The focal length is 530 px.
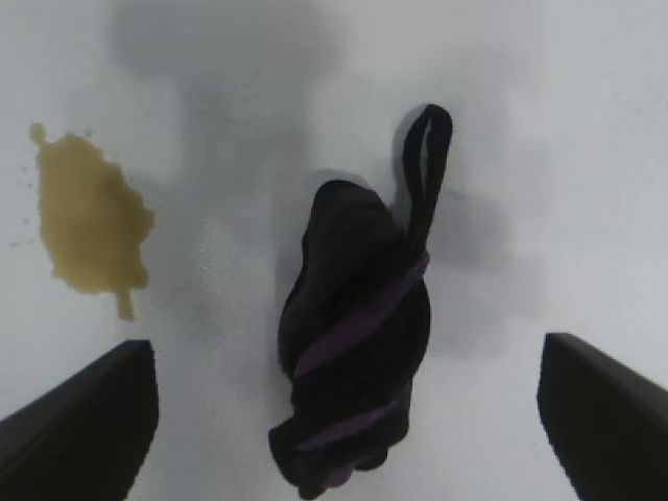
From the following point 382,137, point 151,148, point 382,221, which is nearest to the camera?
point 382,221

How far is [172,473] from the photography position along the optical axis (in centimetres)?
23.5

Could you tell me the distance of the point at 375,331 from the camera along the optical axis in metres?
0.164

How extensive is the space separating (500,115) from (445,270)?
0.056m

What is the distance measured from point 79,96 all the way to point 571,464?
0.744 ft

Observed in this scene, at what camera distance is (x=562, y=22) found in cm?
17.3

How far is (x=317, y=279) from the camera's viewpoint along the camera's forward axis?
6.59 inches

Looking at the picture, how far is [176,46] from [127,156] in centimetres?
5.0

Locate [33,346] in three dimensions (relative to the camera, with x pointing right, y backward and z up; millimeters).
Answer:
(-143, -255, -51)

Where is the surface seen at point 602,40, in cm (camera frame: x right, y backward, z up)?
(8.3, -17.0, 6.3)

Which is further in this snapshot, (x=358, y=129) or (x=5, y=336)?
(x=5, y=336)

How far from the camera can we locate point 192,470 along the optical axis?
0.232 metres

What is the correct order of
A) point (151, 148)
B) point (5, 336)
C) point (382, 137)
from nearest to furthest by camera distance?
1. point (382, 137)
2. point (151, 148)
3. point (5, 336)

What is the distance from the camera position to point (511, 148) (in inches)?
7.10

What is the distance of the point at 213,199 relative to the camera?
0.217 m

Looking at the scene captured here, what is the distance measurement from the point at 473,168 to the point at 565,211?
3.3 centimetres

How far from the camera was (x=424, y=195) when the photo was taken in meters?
0.181

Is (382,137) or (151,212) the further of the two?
(151,212)

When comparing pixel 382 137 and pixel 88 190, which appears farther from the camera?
pixel 88 190

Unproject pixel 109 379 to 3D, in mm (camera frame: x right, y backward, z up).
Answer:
(-42, -100, -26)

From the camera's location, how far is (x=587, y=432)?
0.334 feet

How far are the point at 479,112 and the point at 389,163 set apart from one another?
3.5 cm

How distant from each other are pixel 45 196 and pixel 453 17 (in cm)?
19.0
